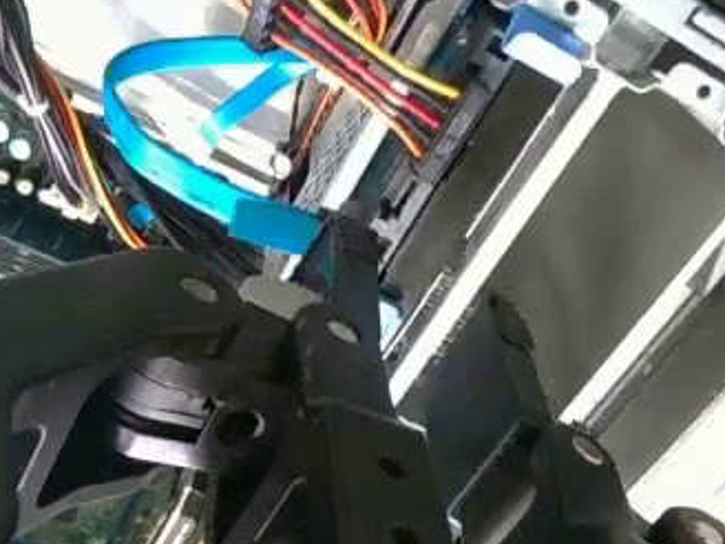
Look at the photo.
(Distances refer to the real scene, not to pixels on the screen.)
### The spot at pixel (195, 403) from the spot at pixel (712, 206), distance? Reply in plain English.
The distance is about 179 mm.

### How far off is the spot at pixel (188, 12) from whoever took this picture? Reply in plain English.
339 mm.

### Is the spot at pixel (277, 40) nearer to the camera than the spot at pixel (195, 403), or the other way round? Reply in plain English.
The spot at pixel (195, 403) is in front.

